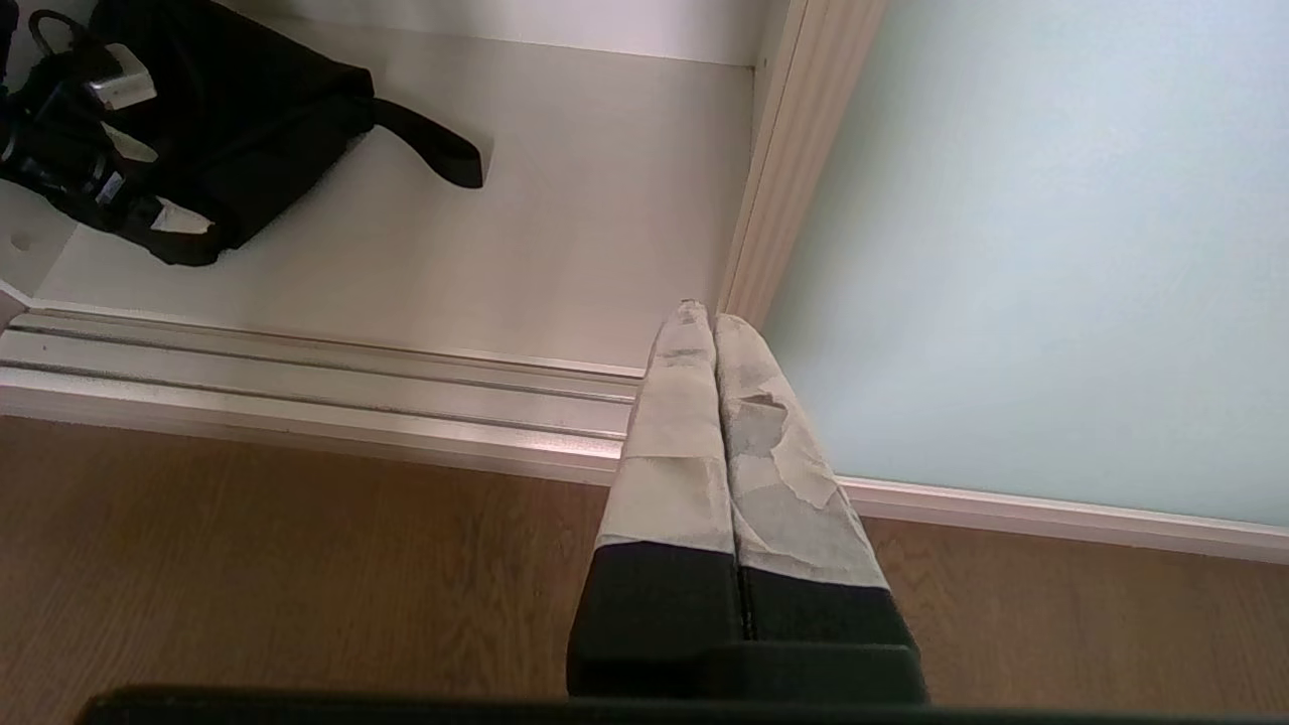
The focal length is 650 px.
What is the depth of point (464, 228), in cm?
74.2
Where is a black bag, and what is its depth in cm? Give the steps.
Position in the image: (253, 119)
Edge pixels: (200, 264), (302, 45)
Size in the image = √((302 - 200)² + (264 - 45)²) = 242 px
Physical size ≈ 27.7 cm
Depth = focal length · physical size / size in the image = 650 · 27.7 / 242 = 74.4 cm
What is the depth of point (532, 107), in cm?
81.7
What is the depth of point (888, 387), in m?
0.430
